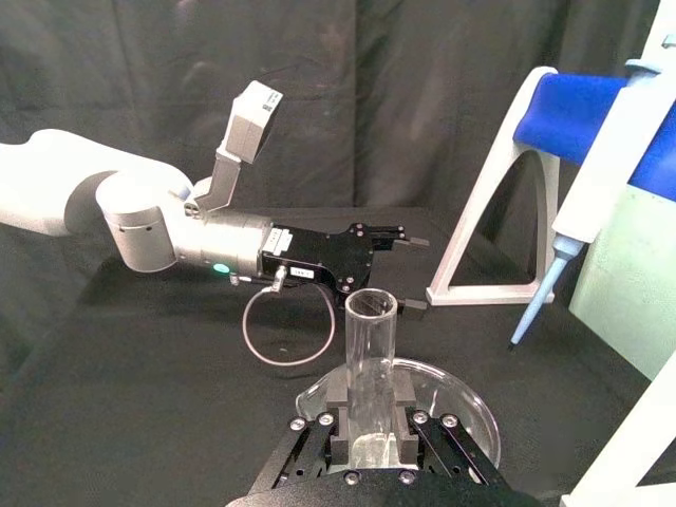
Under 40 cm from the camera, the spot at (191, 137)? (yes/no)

No.

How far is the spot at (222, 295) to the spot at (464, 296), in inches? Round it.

12 in.

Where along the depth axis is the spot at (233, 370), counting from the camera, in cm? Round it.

40 cm.

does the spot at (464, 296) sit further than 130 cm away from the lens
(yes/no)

No.

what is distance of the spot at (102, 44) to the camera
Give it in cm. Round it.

66 cm.

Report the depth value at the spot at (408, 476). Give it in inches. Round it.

4 in.

